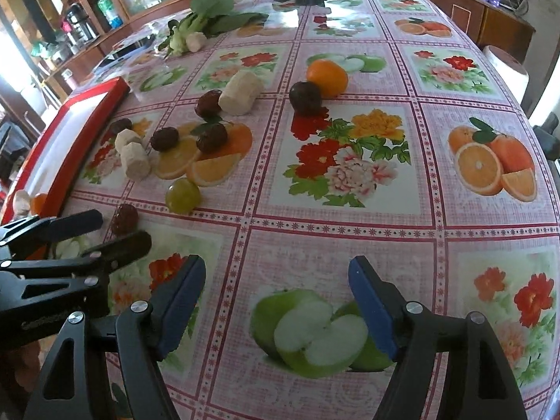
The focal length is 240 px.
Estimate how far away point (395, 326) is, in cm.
6.4
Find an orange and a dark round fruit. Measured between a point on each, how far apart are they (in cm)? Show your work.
Orange: pixel (329, 75), depth: about 17.0 cm
Dark round fruit: pixel (305, 94), depth: about 17.0 cm
Difference in the image plane: about 2.8 cm
Depth difference = 17.0 - 17.0 = 0.0 cm
Straight-line distance = sqrt(difference in the image plane^2 + depth difference^2) = sqrt(2.8^2 + 0.0^2) = 2.8 cm
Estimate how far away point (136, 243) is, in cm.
13.6
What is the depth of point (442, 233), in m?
0.115
